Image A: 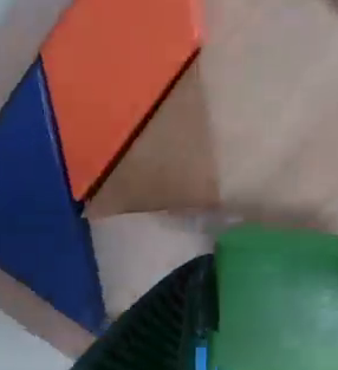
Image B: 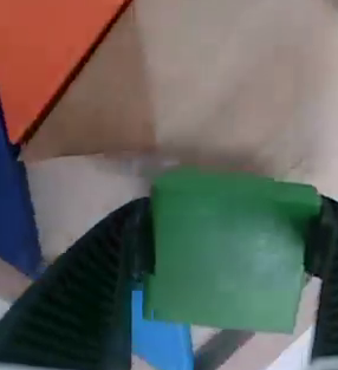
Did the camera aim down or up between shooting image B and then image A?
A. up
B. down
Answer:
A.
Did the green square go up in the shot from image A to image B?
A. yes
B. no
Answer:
A.
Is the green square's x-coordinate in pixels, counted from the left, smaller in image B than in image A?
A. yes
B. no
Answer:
A.
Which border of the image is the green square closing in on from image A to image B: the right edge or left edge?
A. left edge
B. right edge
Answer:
A.
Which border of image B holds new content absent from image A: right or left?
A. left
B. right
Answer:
B.
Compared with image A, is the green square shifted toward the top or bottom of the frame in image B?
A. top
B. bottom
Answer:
A.
